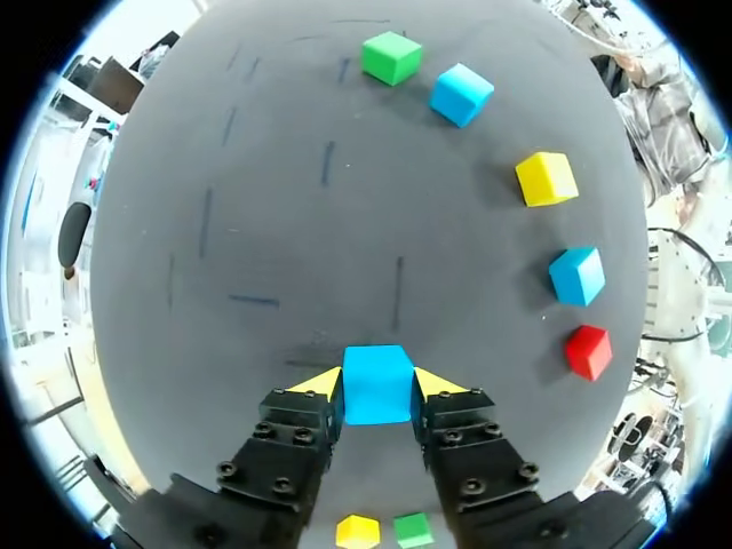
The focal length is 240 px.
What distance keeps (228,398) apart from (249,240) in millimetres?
115

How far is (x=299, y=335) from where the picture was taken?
5.38 inches

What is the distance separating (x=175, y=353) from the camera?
0.434 ft

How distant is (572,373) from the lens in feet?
0.480

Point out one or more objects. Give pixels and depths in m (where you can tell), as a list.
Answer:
- yellow cube [546, 178]: 0.111 m
- blue cube [378, 386]: 0.099 m
- red cube [589, 351]
- green cube [391, 58]

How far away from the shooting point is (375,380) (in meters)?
0.100

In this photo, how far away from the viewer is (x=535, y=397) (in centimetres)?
14.5

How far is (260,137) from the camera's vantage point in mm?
132

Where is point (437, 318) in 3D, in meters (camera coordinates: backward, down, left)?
(-0.140, 0.023, -0.036)

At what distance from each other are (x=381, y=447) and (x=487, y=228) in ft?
0.546

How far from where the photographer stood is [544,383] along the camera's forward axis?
0.476 feet

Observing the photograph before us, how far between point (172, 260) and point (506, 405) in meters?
0.272

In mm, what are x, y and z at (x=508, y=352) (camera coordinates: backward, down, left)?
(-143, 50, -90)

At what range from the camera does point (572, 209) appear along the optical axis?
0.143m

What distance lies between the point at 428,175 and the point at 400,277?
66mm
